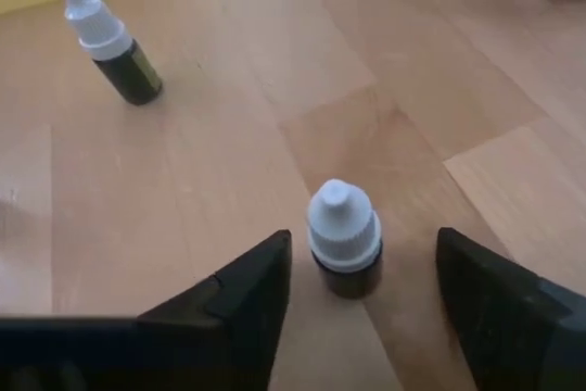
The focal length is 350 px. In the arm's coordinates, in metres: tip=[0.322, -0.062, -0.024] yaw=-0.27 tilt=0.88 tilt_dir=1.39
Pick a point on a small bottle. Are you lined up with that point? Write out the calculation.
Small bottle: pixel (343, 239)
Where the gripper would land if lowered vertically: (367, 253)
Offset right in the picture ~ -0.004 m
Offset up in the picture ~ -0.008 m (measured in the arm's xy plane; from this camera angle, the point appears above the landing spot)
Picture right, in the arm's axes = (cos(yaw), sin(yaw)) = (cos(-0.27), sin(-0.27)) = (0.964, -0.267)
Picture up, in the arm's axes = (-sin(yaw), cos(yaw)) = (0.267, 0.964)
Move = offset right * picture right + offset up * picture up = -0.004 * (0.964, -0.267) + (-0.008) * (0.267, 0.964) = (-0.006, -0.007) m
New position = tip + move = (0.322, -0.062) + (-0.006, -0.007) = (0.316, -0.069) m
Distance to move = sqrt((-0.006)**2 + (-0.007)**2) = 0.009 m
Lined up (within 0.02 m)? 0.009 < 0.02, so yes
